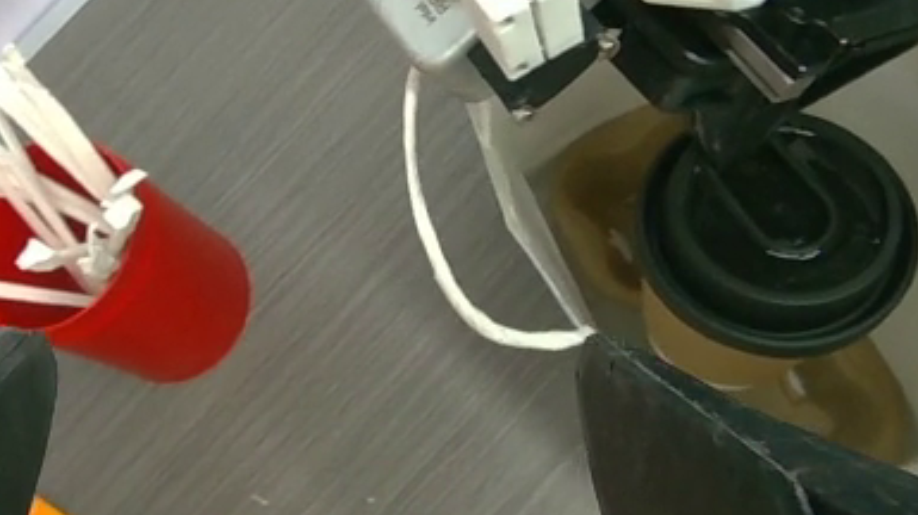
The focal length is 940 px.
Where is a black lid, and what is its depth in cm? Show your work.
Position in the image: (785, 249)
Opposite edges: (642, 266), (914, 213)
Apparent size = √((914 - 642)² + (266 - 213)²) = 277 px
Physical size ≈ 8.4 cm
Depth = focal length · physical size / apparent size = 940 · 8.4 / 277 = 28.5 cm
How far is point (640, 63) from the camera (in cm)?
21.7
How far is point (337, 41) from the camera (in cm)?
63.2
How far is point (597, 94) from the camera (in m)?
0.565
